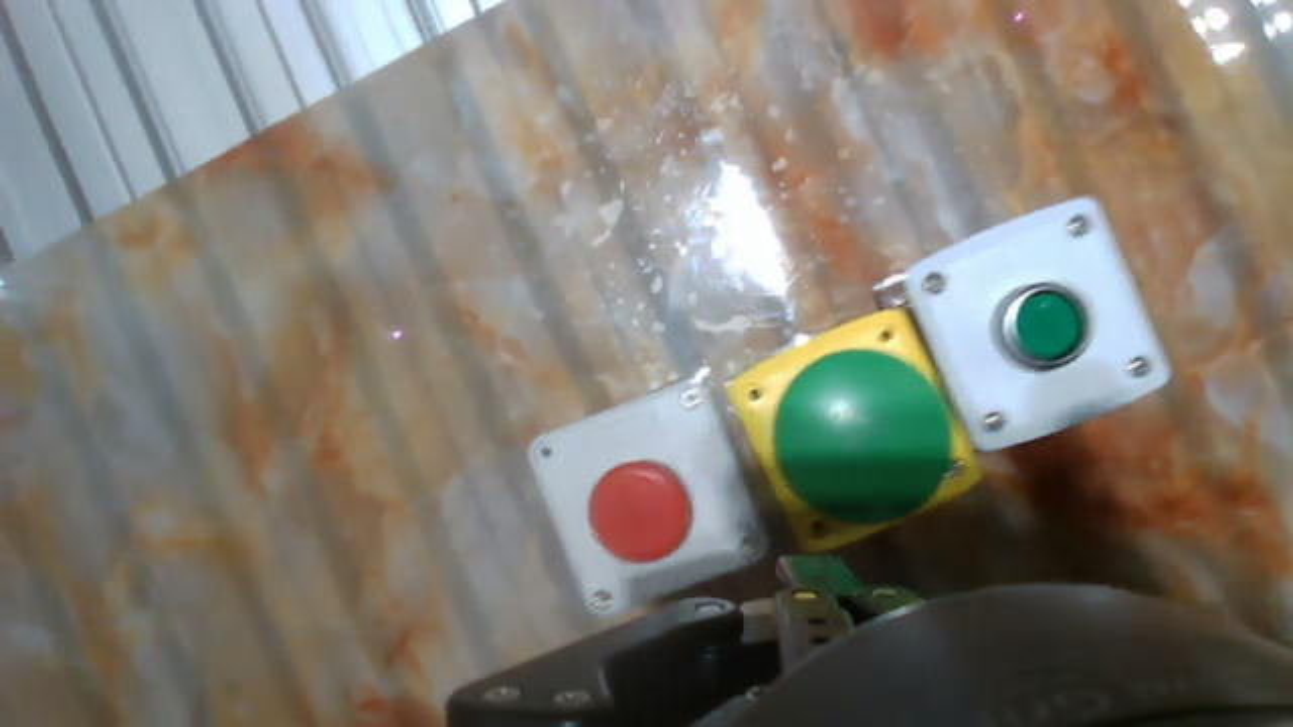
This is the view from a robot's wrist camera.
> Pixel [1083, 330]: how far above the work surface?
Approximately 82 millimeters.
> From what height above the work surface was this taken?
Approximately 399 millimeters.
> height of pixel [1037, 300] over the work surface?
Approximately 82 millimeters.
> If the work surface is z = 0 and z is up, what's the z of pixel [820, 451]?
Approximately 86 millimeters.
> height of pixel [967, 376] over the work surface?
Approximately 73 millimeters.
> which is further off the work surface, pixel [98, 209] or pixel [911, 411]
Pixel [911, 411].
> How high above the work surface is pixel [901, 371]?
Approximately 85 millimeters.
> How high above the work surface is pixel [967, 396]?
Approximately 73 millimeters.
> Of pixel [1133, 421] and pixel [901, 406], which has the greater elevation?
Pixel [901, 406].
